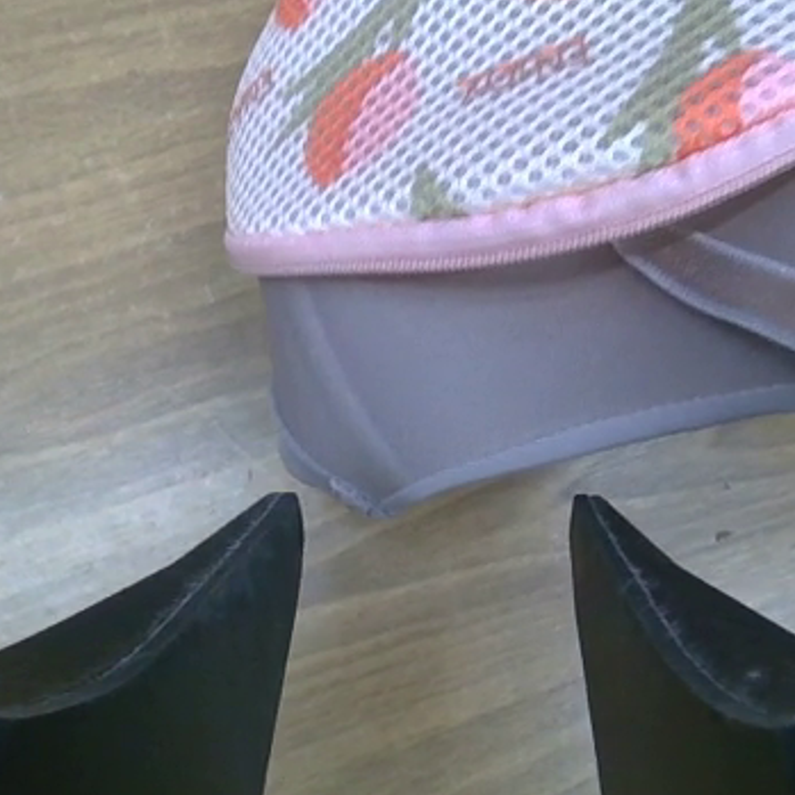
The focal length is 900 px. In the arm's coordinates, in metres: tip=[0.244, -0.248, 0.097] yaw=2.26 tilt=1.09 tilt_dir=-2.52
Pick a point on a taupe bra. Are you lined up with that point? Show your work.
Taupe bra: pixel (536, 386)
Where the gripper would land, going straight down: (406, 545)
Offset right in the image ≈ 0.018 m
Offset up in the image ≈ 0.025 m
Image right, in the arm's axes = (cos(yaw), sin(yaw)) = (cos(2.26), sin(2.26)) = (-0.636, 0.772)
Image up, in the arm's axes = (-sin(yaw), cos(yaw)) = (-0.772, -0.636)
Move = offset right × image right + offset up × image up = 0.018 × (-0.636, 0.772) + 0.025 × (-0.772, -0.636) = (-0.031, -0.002) m
New position = tip + move = (0.244, -0.248) + (-0.031, -0.002) = (0.213, -0.250) m
Distance to move = √((-0.031)² + (-0.002)²) = 0.031 m
Lined up (within 0.02 m)? 0.031 ≥ 0.02, so no
